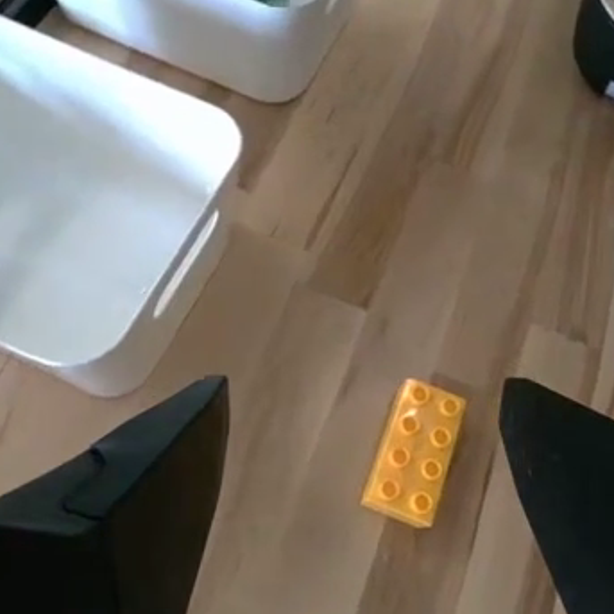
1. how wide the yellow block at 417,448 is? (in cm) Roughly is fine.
Approximately 3 cm.
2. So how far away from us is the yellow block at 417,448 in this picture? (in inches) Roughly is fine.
Approximately 11 in.
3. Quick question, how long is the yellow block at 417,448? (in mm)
Approximately 64 mm.
